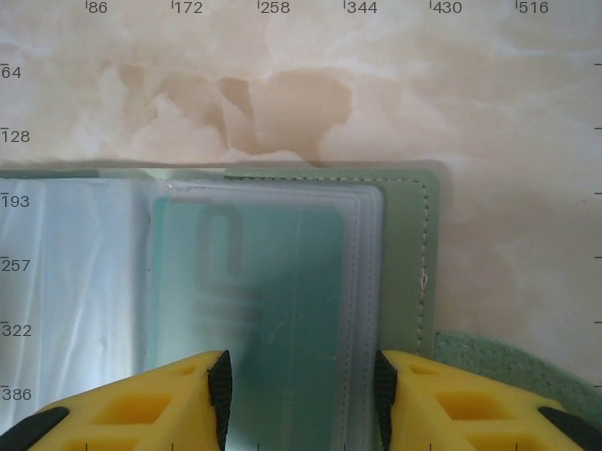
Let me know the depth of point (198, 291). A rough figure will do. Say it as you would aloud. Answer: One hundred five millimetres.
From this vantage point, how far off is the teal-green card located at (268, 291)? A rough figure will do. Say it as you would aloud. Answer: Ninety-eight millimetres.
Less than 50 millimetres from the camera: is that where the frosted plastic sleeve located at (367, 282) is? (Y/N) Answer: N.
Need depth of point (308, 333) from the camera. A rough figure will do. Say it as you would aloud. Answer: Ninety-six millimetres.
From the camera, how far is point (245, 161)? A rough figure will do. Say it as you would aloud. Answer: One hundred eight millimetres.
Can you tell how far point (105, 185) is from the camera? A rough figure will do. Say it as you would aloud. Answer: One hundred fourteen millimetres.
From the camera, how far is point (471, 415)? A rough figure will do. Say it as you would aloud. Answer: Seventy-one millimetres.
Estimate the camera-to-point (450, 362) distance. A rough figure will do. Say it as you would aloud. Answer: Ninety-five millimetres.
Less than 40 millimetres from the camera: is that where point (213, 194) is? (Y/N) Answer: N.
